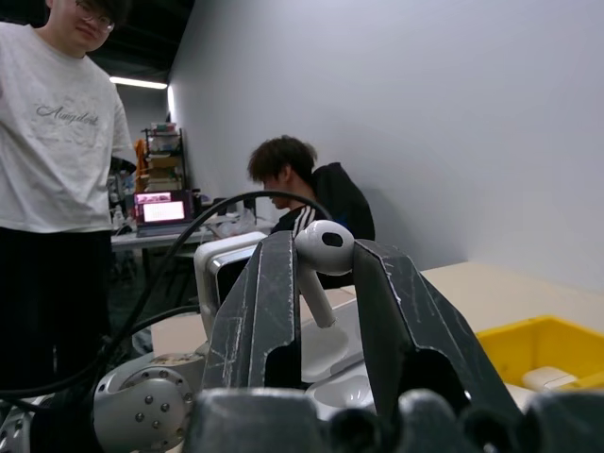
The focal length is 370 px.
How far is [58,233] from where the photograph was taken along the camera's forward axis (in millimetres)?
1068

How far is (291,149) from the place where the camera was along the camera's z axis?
3.965 feet

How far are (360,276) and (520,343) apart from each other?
1.310ft

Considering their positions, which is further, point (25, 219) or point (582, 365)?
point (25, 219)

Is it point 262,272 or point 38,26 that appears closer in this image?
point 262,272

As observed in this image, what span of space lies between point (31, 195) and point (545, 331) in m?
1.174

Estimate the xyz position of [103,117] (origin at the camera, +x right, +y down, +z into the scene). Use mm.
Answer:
(-585, -328, 1131)

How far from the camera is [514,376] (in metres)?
0.399

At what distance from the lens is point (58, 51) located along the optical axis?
1.008 m

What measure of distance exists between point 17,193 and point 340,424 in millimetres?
1201

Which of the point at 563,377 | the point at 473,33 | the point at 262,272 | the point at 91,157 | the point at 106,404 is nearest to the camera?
the point at 262,272

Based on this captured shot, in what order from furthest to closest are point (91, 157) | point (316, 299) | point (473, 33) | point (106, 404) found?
point (91, 157) > point (473, 33) > point (106, 404) > point (316, 299)

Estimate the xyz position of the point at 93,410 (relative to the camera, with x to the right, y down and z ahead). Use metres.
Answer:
(-0.125, 0.114, 0.229)

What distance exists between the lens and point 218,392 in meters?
0.048

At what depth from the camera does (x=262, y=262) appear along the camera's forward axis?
0.078 meters

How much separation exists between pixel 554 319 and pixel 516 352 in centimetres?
6.5

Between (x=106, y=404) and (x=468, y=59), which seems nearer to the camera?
(x=106, y=404)

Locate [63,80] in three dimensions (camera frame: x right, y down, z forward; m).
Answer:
(-0.646, -0.402, 1.034)

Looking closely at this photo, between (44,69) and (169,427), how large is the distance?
3.646ft

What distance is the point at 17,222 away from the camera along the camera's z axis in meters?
1.000

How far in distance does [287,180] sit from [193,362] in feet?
3.319

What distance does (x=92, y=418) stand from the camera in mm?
229

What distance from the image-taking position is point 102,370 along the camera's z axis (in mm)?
239
